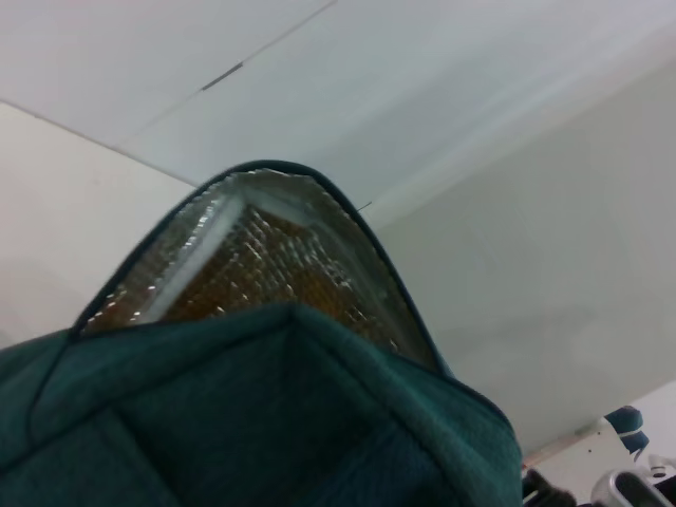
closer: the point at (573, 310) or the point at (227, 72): The point at (227, 72).
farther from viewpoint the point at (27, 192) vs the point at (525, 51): The point at (525, 51).
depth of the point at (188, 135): 634 mm.
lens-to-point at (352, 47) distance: 617 mm.
